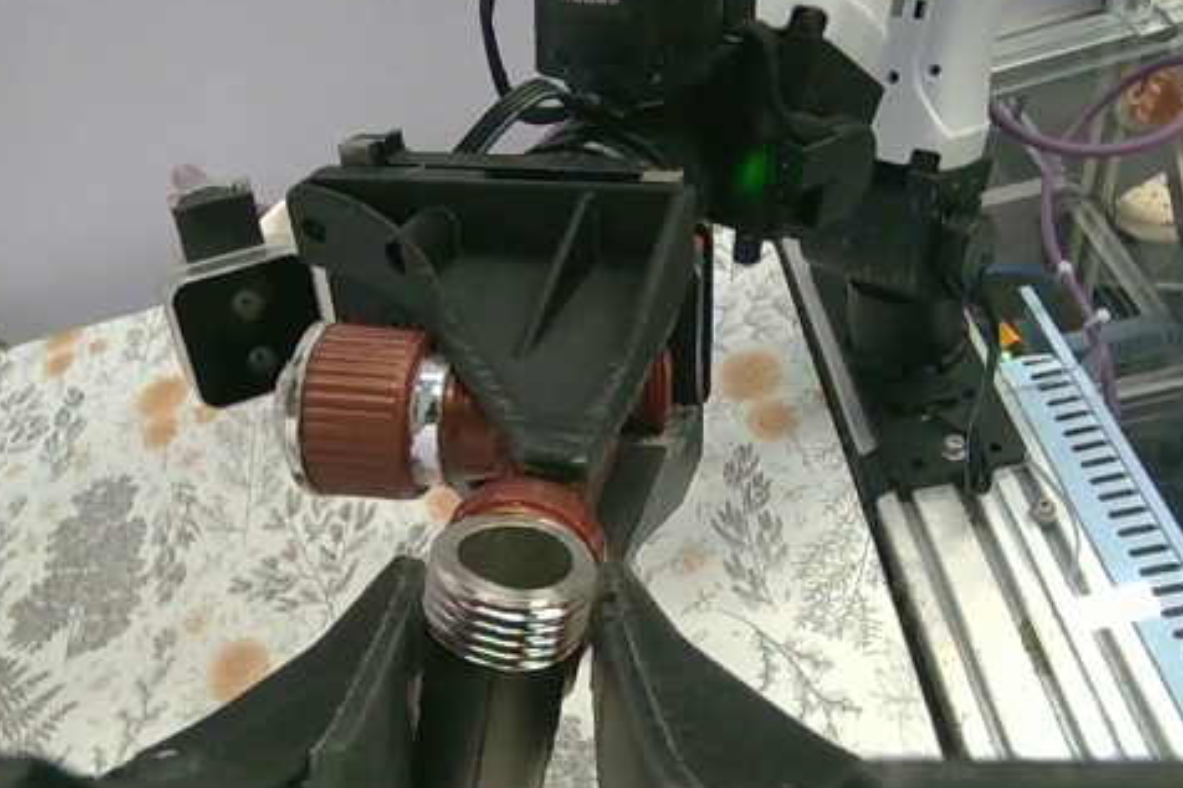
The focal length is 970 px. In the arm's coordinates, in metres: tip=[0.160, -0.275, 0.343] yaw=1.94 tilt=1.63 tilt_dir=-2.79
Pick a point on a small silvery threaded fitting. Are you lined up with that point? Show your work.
Small silvery threaded fitting: pixel (510, 577)
Going straight down, the gripper lands: below the picture
Gap right in the picture ≈ 0.006 m
Gap up in the picture ≈ -0.013 m (measured parallel to the ground, though from here the point appears above the landing spot)
Picture right, in the arm's axes = (cos(yaw), sin(yaw)) = (cos(1.94), sin(1.94)) = (-0.361, 0.933)
Picture up, in the arm's axes = (-sin(yaw), cos(yaw)) = (-0.933, -0.361)
Move = gap right × picture right + gap up × picture up = 0.006 × (-0.361, 0.933) + (-0.013) × (-0.933, -0.361) = (0.010, 0.010) m
New position = tip + move = (0.160, -0.275) + (0.010, 0.010) = (0.170, -0.265) m
Length of the move = √(0.010² + 0.010²) = 0.014 m
Lined up (within 0.02 m)? 0.014 < 0.02, so yes
